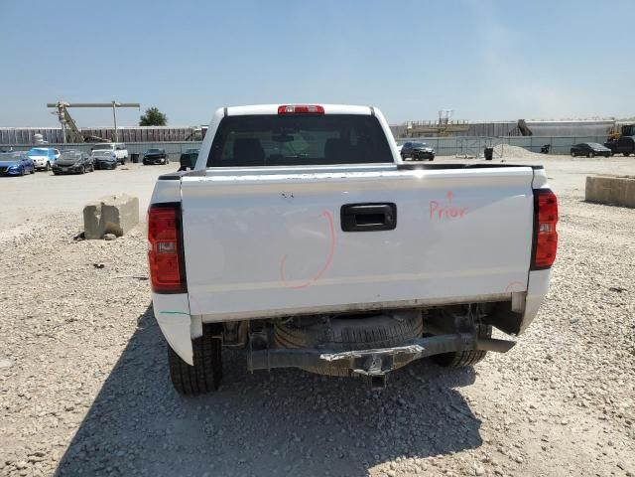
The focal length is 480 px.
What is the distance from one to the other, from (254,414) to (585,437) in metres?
2.14

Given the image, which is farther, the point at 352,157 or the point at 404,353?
the point at 352,157

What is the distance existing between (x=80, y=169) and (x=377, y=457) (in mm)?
35071

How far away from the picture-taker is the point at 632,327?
4.75 metres

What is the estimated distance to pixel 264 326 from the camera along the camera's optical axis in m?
2.99

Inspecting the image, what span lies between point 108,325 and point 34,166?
35.7 metres

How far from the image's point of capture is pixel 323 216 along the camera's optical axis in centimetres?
261

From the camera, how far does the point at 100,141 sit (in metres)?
64.0

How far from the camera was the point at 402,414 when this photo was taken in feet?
10.9

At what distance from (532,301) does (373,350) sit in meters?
1.05

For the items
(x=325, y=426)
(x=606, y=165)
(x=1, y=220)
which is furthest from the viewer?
(x=606, y=165)

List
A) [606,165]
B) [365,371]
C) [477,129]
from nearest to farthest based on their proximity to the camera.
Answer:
[365,371] < [606,165] < [477,129]

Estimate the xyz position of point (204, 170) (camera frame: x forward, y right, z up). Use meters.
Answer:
(3.98, -0.92, 0.56)

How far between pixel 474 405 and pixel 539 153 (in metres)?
59.3

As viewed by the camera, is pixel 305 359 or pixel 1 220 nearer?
pixel 305 359

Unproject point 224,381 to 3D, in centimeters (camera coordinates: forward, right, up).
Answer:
(377, -72, -111)

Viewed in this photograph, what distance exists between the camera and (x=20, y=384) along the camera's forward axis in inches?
151

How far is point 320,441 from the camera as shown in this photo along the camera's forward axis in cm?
302

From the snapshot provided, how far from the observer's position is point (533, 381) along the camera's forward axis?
12.4 ft

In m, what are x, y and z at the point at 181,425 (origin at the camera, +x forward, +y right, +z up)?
(3.20, -0.90, -1.24)

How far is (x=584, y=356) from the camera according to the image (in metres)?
4.18

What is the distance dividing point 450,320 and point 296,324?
3.43 ft

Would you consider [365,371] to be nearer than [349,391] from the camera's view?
Yes
